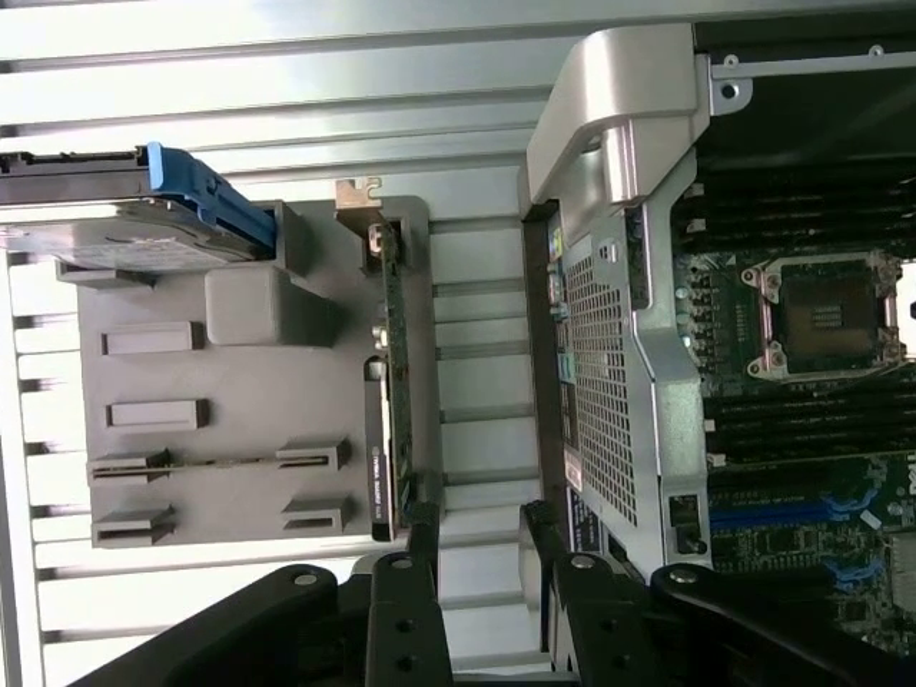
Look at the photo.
If something struck the CPU socket on its right as seen in the photo, would the CPU socket move toward the middle or the edge of the frame?
A: the edge
B: the middle

B

If this photo were rotated a quarter turn anticlockwise, which part would the motherboard near <793, 258> end up in, top or bottom?
A: bottom
B: top

B

Swinging the camera left or right: which one points it more at the CPU socket?
A: left
B: right

B

